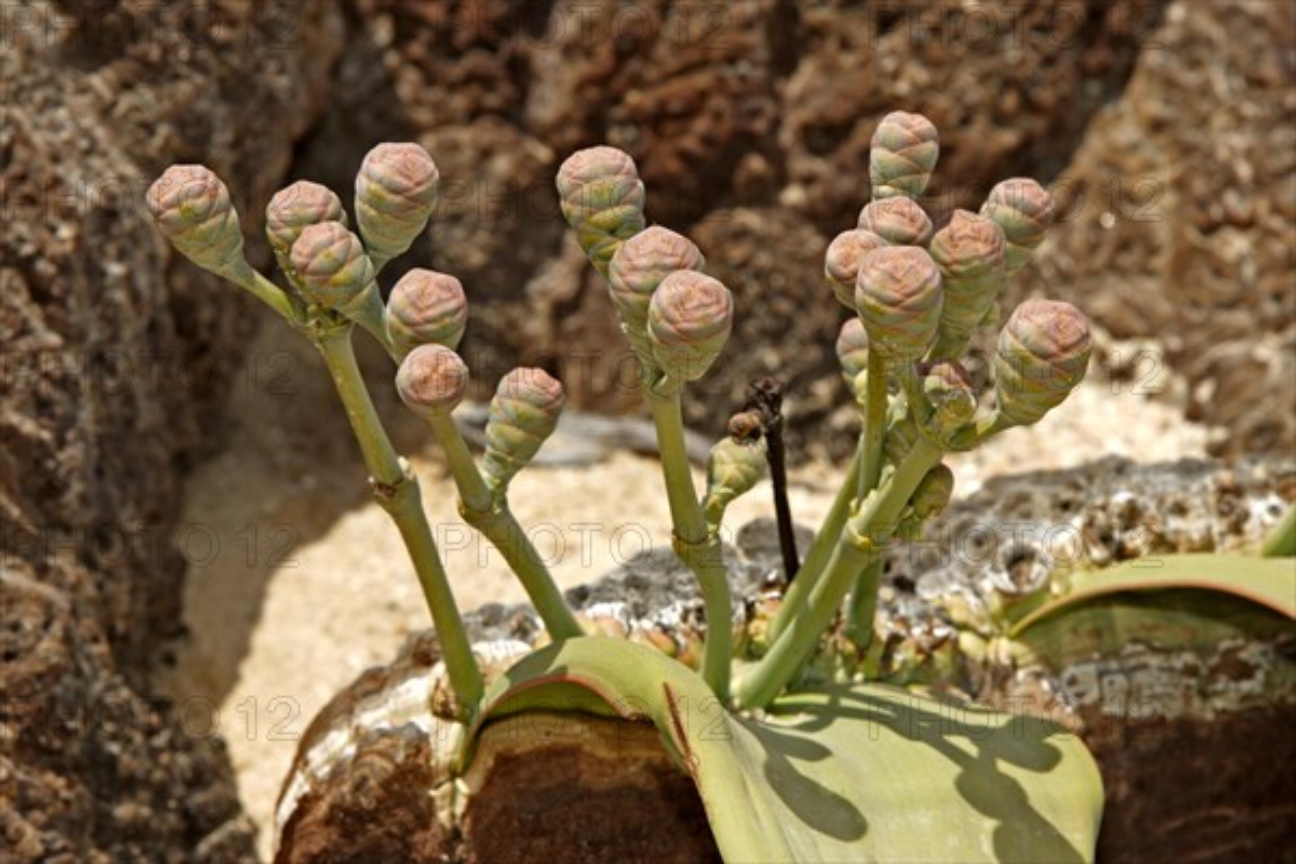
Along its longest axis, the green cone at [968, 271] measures 3.2 centimeters.
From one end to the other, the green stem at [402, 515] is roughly 10.9 centimeters.
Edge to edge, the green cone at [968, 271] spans 1.7 centimeters.
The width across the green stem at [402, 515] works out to 0.8 centimeters.
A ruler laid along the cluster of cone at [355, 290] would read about 11.6 centimeters.
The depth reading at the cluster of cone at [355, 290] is 80.3 centimeters.
